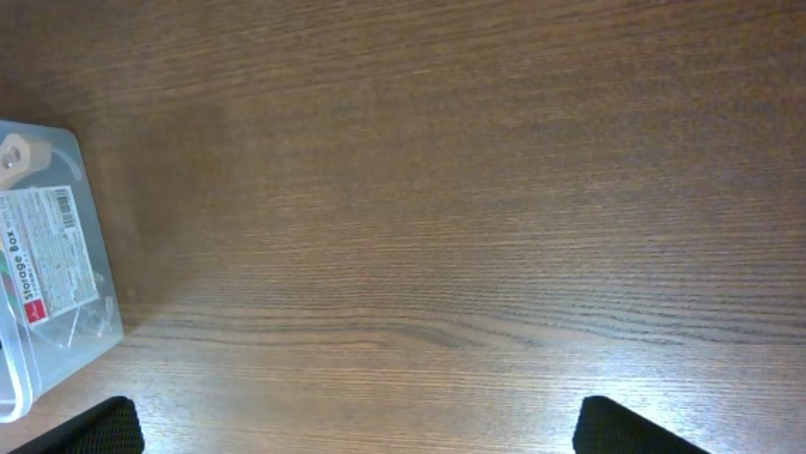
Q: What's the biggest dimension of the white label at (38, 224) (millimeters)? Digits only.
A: 78
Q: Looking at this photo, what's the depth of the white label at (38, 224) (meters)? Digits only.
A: 0.279
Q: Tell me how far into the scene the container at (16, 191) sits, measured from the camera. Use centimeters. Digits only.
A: 26.7
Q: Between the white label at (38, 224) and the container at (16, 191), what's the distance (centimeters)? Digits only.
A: 2.3
